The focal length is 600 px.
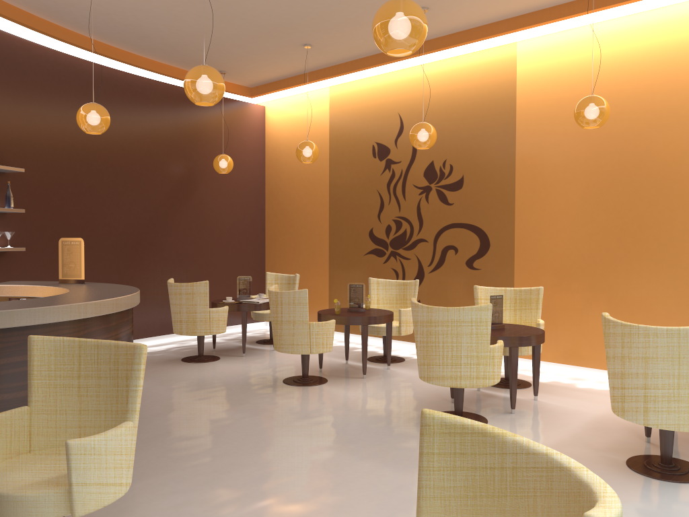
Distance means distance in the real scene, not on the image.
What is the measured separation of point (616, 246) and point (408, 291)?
99.2 inches

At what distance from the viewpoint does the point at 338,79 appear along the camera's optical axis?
28.8 ft

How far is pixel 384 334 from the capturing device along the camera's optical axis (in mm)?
7241

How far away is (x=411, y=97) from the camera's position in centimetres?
816

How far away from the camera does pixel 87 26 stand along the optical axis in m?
7.00

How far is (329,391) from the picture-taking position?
5931 mm

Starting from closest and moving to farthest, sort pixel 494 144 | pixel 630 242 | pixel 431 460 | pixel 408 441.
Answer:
1. pixel 431 460
2. pixel 408 441
3. pixel 630 242
4. pixel 494 144

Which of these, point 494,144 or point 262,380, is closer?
point 262,380

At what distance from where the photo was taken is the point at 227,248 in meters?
9.68

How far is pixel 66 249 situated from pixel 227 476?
281 cm

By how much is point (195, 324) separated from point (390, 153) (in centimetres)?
356

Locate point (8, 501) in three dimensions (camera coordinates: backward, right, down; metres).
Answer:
(-2.42, -1.36, 0.98)

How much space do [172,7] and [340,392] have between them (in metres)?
4.45

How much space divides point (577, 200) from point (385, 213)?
2.74 meters

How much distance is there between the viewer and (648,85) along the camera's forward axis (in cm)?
615

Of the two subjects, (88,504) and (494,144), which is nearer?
(88,504)

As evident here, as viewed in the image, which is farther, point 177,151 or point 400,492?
point 177,151

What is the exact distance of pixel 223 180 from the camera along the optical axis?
9.59 metres

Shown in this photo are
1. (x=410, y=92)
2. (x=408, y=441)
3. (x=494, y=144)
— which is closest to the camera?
(x=408, y=441)

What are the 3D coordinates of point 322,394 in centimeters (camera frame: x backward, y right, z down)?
(-583, -21, 132)

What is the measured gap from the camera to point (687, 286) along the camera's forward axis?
5936mm

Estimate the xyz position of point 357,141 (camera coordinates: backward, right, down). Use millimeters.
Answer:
(-8829, 194, -1737)

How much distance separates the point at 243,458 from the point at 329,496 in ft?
2.80
